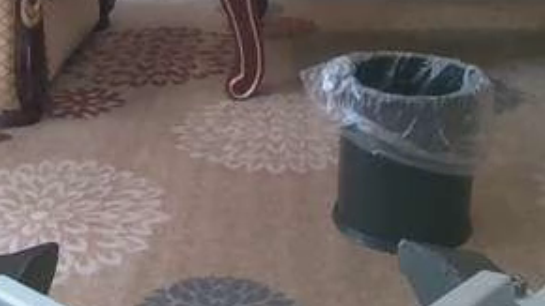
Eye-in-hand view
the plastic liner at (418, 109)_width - 29 cm
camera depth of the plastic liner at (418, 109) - 108 cm
